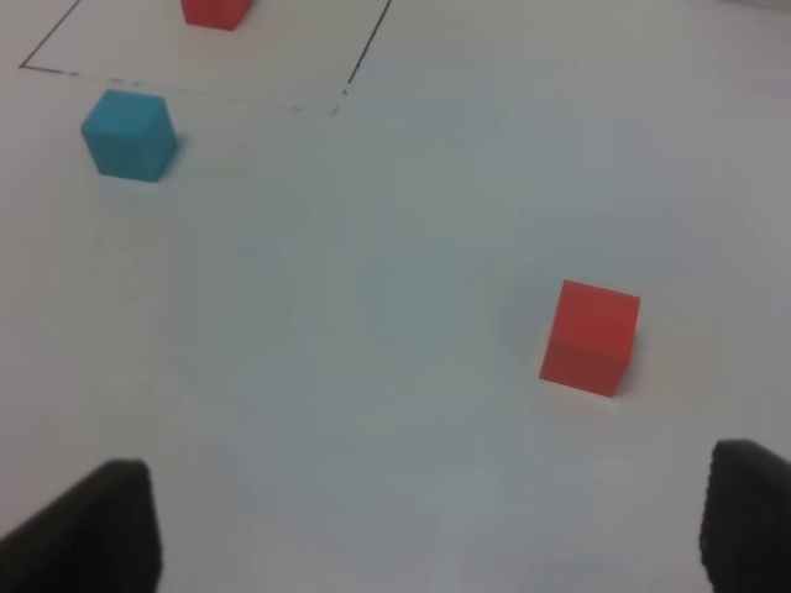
farther target (the cyan block, the small matte red cube at (591, 340)) = the cyan block
width of the cyan block = 6.3 centimeters
width of the small matte red cube at (591, 340) in scene = 4.0 centimeters
